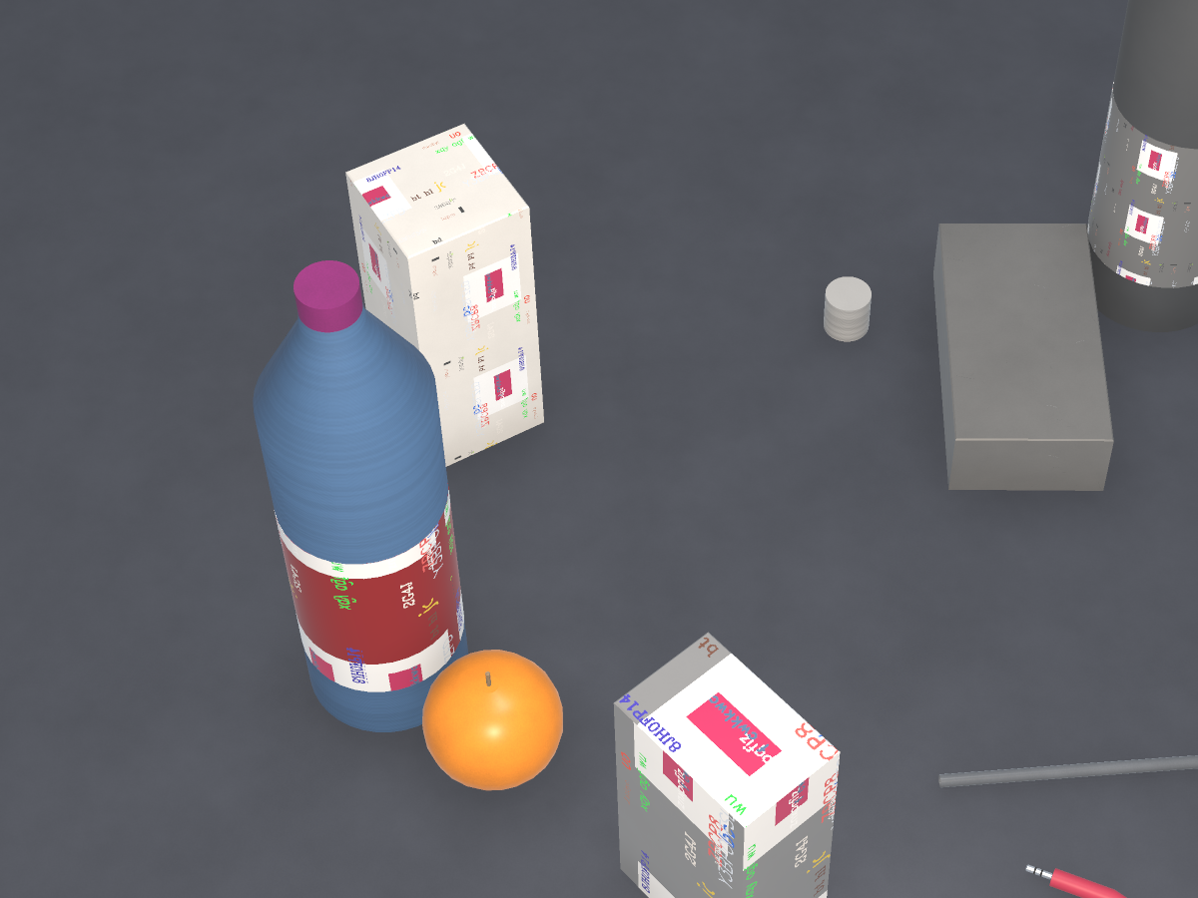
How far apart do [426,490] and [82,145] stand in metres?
0.540

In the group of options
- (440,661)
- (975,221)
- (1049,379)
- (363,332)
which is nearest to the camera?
(363,332)

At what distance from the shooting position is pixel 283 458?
1.188 meters

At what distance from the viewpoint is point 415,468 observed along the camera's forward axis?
1.204 meters

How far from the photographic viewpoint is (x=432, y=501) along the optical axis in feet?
4.055

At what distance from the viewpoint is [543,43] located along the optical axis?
5.563 ft

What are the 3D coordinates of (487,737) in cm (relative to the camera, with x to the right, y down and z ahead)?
(-5.7, 14.8, 128.7)

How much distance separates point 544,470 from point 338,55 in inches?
15.16

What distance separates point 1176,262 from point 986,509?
0.187 meters

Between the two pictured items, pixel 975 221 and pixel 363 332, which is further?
pixel 975 221

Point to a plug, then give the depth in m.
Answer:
[1075,884], 1.281 m

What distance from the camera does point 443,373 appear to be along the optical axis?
1.409 m

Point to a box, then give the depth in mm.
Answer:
(1020, 358), 1450 mm

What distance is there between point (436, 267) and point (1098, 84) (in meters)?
0.540

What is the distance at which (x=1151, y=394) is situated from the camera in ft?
4.894

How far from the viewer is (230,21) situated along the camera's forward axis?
1718 mm

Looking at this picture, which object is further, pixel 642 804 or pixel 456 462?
pixel 456 462

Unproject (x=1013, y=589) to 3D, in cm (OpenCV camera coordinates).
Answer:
(23.2, 7.8, 140.7)

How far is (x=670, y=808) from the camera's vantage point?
1.197 metres
